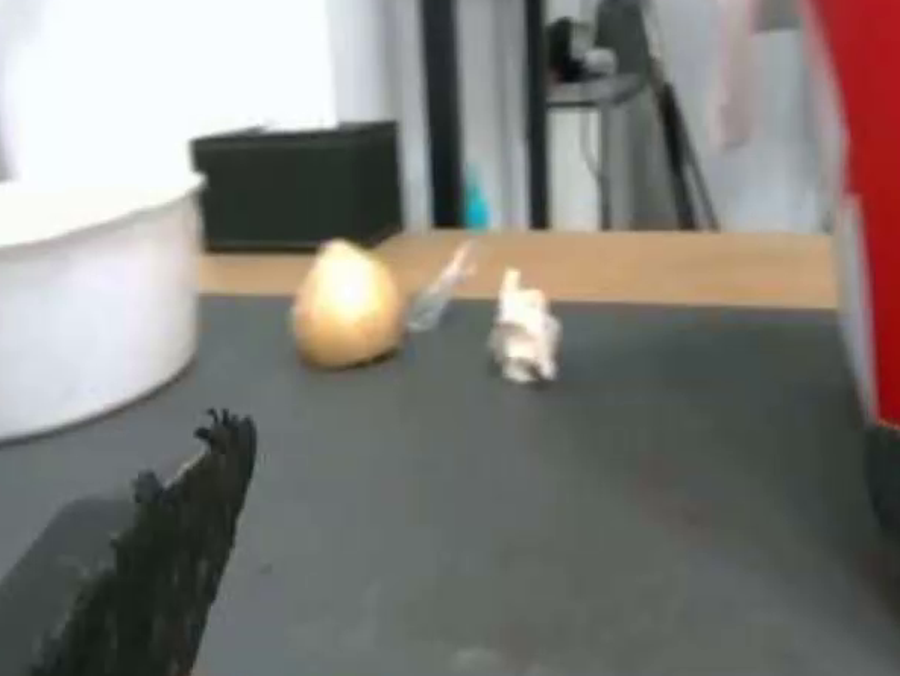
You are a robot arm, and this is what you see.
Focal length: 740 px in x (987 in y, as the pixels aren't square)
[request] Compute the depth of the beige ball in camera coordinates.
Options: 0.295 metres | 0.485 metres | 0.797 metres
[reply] 0.485 metres
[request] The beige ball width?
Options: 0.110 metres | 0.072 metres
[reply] 0.072 metres
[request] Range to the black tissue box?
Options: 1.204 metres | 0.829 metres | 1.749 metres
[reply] 0.829 metres
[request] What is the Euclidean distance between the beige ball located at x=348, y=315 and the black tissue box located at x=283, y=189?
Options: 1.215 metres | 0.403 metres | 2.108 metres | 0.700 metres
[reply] 0.403 metres
